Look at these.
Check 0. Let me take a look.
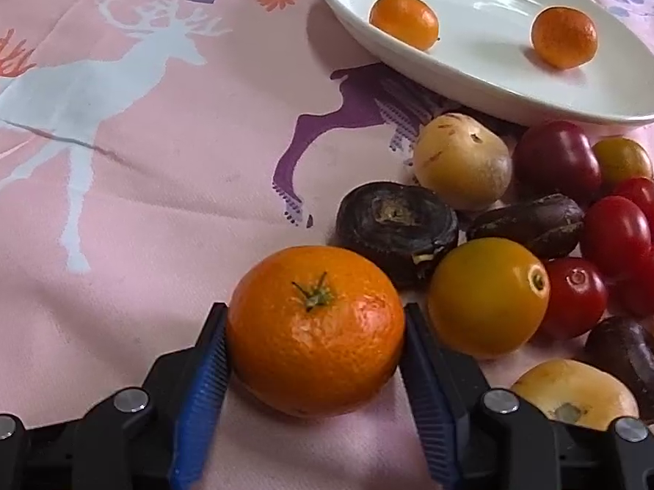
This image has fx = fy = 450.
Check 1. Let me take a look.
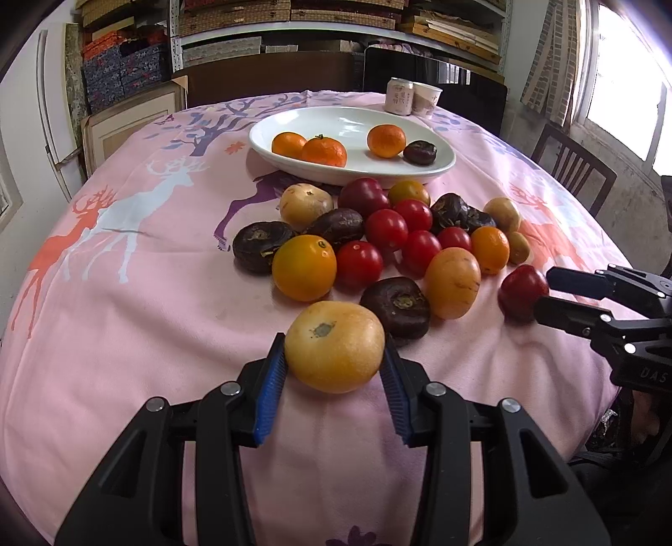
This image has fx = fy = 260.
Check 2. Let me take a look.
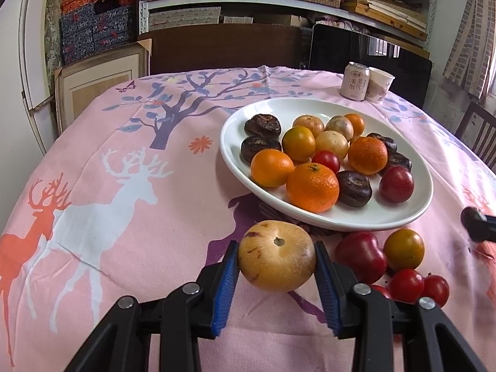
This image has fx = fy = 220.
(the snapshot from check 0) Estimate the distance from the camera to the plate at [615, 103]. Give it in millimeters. It's roughly 247mm from the lens.
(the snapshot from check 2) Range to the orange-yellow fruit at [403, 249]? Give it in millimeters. Estimated at 149mm.
